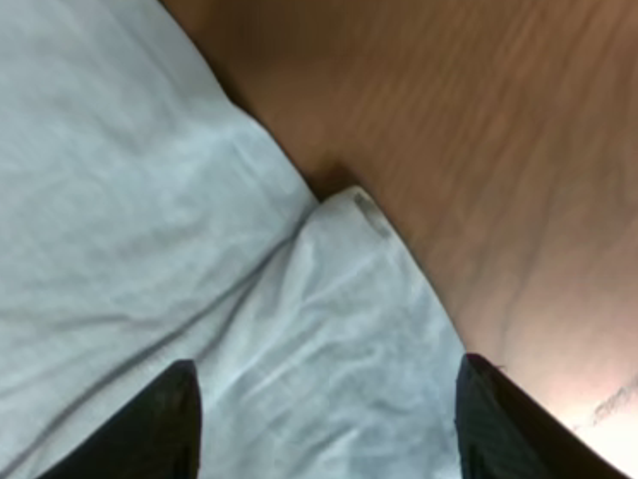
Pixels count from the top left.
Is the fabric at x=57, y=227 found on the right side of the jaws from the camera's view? No.
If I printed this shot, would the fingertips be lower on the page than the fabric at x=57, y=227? Yes.
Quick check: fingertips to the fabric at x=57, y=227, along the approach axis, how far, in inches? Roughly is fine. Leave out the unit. 6
